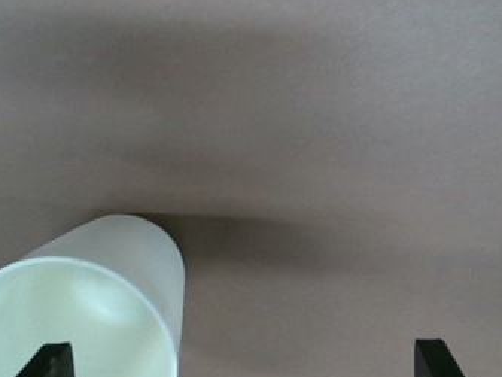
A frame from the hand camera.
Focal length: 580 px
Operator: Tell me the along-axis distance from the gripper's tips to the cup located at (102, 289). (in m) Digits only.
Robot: 0.100
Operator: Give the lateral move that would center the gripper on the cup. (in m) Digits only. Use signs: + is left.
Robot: 0.071
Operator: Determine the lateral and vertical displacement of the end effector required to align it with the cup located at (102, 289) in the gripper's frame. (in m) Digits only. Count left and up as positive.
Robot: (0.071, -0.021)
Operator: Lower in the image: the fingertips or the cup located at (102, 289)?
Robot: the fingertips
